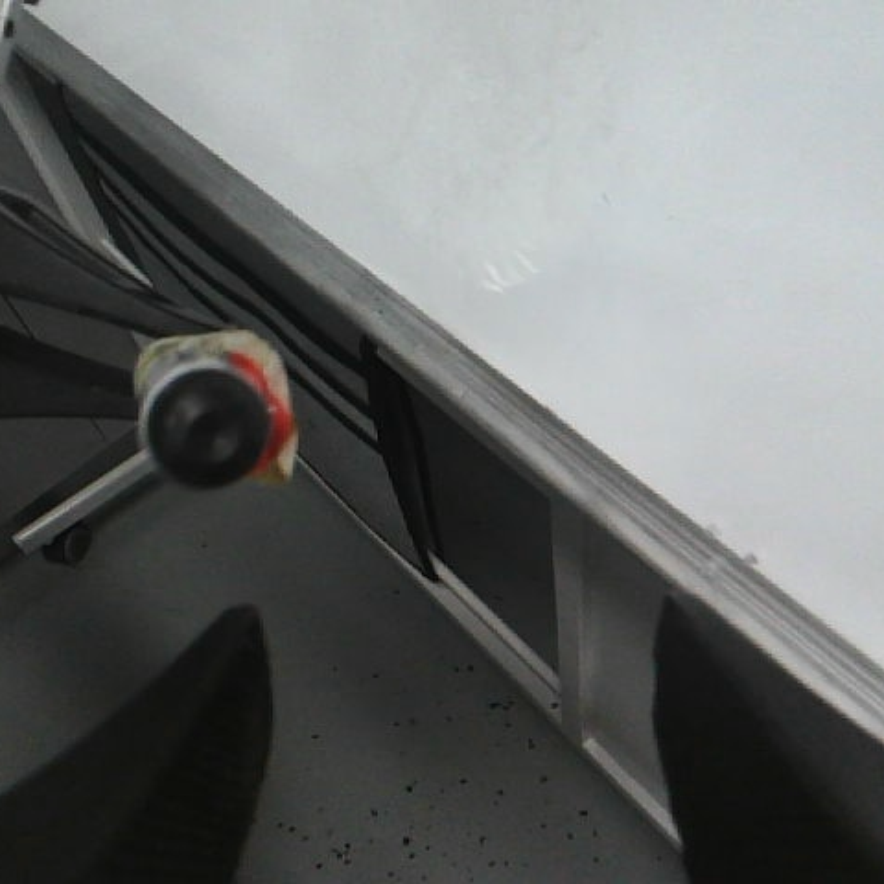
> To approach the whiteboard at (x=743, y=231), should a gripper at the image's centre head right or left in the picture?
right
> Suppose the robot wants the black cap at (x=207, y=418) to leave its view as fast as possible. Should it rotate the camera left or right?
right
